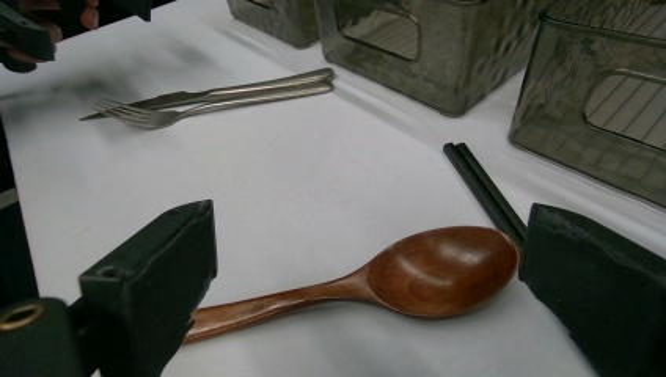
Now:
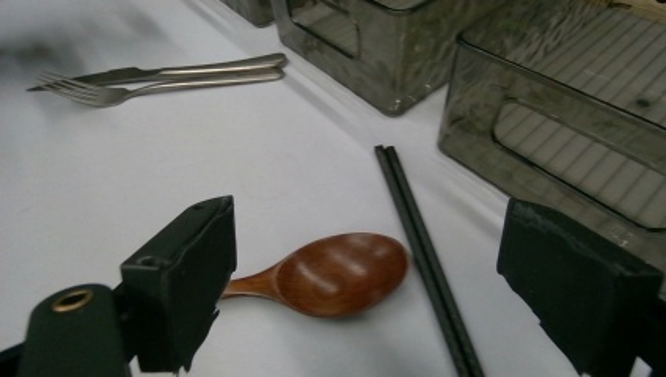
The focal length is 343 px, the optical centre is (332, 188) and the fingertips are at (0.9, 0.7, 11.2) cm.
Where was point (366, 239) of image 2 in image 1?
[463, 232]
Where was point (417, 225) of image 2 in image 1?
[509, 217]
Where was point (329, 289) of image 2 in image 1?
[428, 289]
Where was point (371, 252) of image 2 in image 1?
[473, 245]
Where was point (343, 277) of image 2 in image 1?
[443, 275]
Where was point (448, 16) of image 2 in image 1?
[511, 9]
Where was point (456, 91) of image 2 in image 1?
[534, 77]
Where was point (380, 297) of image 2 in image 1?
[487, 296]
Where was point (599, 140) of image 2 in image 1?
out of view
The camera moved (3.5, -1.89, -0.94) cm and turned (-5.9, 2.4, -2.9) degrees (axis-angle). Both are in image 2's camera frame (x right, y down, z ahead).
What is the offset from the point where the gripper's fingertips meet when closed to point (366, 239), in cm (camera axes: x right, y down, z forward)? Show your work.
In image 1: (463, 232)
Lens distortion: small
Without the rotation = (463, 232) rotated by (5.9, -2.4, 2.9) degrees = (444, 202)
Disparity in x = 444 - 366 = 78 px
Pixels from centre = 444 - 332 = 112 px
Depth = (focal length * move right - pixels from centre * move ahead) / disparity = (343 * 3.5 - 112 * (-0.94)) / 78 = (1200.5 - (-105.28)) / 78 = 1305.78 / 78 = 16.7 cm
Right of the camera = (x - centre x) * depth / focal length = (366 - 332) * 16.7 / 343 = 1.7 cm
Down from the camera = (y - centre y) * depth / focal length = (239 - 188) * 16.7 / 343 = 2.5 cm
Offset = (right, down, depth) - fingertips = (1.7, 2.5, 16.7) - (0.9, 0.7, 11.2) = (0.8, 1.8, 5.5) cm
Between the fingers? no
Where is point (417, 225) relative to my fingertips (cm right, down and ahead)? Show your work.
In image 1: (509, 217)
Lens distortion: small
Without the rotation = (509, 217) rotated by (5.9, -2.4, 2.9) degrees = (490, 190)
Disparity in x = 490 - 417 = 73 px
Pixels from centre = 490 - 332 = 158 px
Depth = (focal length * move right - pixels from centre * move ahead) / disparity = (343 * 3.5 - 158 * (-0.94)) / 73 = (1200.5 - (-148.52)) / 73 = 1349.02 / 73 = 18.5 cm
Right of the camera = (x - centre x) * depth / focal length = (417 - 332) * 18.5 / 343 = 4.6 cm
Down from the camera = (y - centre y) * depth / focal length = (225 - 188) * 18.5 / 343 = 2.0 cm
Offset = (right, down, depth) - fingertips = (4.6, 2.0, 18.5) - (0.9, 0.7, 11.2) = (3.7, 1.3, 7.3) cm
Between the fingers? no
